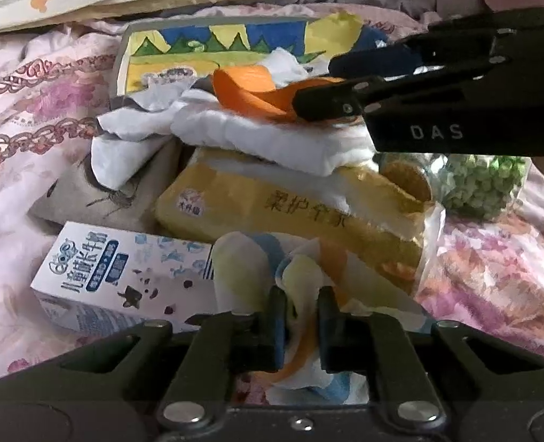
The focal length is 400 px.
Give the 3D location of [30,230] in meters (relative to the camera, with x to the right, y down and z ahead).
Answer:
(-0.171, 0.009, 0.246)

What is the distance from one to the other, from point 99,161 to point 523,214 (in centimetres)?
34.9

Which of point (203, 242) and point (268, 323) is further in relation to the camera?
point (203, 242)

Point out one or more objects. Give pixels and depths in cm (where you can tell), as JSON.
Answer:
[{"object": "orange band", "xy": [250, 89]}, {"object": "soft pastel cloth", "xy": [298, 276], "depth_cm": 13.8}, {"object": "yellow tissue pack", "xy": [287, 207], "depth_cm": 21.1}, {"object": "milk carton", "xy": [121, 276], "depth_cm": 19.5}]

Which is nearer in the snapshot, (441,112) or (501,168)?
(441,112)

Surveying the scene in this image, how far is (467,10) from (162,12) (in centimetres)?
71.5

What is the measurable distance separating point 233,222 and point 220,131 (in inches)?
2.23

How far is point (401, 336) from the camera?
89 millimetres

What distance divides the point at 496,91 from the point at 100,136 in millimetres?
253

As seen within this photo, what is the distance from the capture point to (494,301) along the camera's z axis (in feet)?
0.78

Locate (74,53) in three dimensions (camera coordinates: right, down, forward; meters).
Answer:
(-0.287, -0.233, 0.484)

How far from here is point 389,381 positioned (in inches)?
2.74

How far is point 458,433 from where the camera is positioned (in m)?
0.05

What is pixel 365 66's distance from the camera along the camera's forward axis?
8.32 inches

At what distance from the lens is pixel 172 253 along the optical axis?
0.21 metres

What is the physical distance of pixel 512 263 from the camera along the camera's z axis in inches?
10.16

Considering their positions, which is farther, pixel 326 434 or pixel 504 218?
pixel 504 218

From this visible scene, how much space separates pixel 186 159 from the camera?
27.6cm
